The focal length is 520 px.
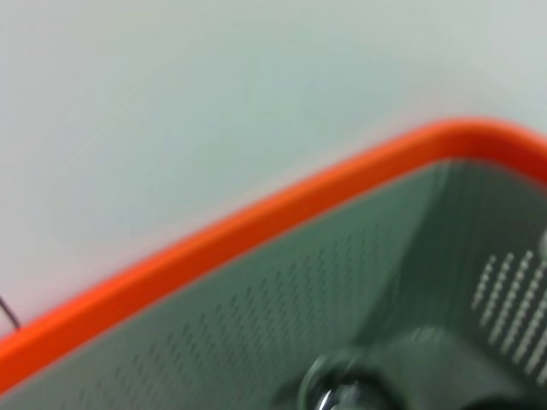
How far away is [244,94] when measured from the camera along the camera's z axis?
0.240 metres

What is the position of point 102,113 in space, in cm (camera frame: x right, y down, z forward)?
(-6.7, -3.8, 21.1)

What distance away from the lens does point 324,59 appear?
25.2 cm

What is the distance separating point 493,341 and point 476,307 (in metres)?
0.027

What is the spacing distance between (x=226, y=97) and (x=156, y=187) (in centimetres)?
5.3

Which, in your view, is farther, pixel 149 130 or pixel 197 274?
pixel 197 274

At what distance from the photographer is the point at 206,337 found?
0.300 metres

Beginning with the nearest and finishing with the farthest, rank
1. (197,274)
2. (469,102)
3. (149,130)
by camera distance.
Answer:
1. (149,130)
2. (197,274)
3. (469,102)

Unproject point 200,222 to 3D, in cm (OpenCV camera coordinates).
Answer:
(-3.5, 0.8, 26.8)

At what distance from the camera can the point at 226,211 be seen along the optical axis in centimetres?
27.3

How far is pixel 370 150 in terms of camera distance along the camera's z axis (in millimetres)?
305

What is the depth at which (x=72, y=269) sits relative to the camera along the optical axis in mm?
245

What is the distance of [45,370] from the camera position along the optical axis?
24.8 centimetres

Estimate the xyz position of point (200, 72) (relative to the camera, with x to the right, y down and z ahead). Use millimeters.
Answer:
(-29, -58, 223)

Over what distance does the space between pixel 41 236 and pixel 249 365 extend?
0.553ft

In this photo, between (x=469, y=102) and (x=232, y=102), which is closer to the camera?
(x=232, y=102)

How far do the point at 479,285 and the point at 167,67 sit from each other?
265 mm

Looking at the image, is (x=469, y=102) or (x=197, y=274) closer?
(x=197, y=274)

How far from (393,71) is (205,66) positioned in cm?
11.1

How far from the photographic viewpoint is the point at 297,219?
28.7 centimetres

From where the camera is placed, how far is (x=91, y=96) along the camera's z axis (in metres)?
0.205

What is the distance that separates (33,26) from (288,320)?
22.6 centimetres

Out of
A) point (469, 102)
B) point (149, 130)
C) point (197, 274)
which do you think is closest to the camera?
point (149, 130)
